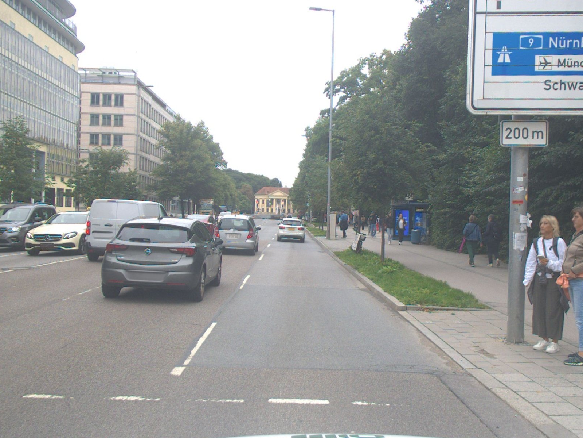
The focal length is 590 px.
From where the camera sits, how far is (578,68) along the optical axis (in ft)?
24.2

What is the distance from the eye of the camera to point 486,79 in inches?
296

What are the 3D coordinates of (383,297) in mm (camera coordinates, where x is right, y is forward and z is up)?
(1928, 12235, -1553)

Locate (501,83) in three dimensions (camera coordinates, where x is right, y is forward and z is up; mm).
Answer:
(2712, 7508, 1666)

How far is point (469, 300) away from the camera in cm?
1071

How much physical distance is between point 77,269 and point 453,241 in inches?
750

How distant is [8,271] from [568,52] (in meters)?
12.7

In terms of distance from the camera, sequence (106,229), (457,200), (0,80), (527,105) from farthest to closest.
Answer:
(0,80), (457,200), (106,229), (527,105)

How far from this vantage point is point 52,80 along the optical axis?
6263 centimetres

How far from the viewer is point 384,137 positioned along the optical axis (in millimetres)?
18287

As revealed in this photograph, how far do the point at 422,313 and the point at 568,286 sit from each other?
317cm

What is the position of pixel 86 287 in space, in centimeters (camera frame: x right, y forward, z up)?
(-410, 1191, -130)

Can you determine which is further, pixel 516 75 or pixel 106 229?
pixel 106 229

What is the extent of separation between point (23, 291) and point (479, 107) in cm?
851

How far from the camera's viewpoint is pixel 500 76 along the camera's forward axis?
750cm

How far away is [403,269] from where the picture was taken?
17.4 meters

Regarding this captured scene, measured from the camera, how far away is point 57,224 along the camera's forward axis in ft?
68.6

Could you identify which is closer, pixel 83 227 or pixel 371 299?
pixel 371 299

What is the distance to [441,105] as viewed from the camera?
28.9 m

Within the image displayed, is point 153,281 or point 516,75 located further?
point 153,281

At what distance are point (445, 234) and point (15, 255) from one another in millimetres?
19250

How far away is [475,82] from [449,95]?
77.3 feet

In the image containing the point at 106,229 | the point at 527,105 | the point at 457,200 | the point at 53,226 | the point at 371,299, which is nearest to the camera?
the point at 527,105
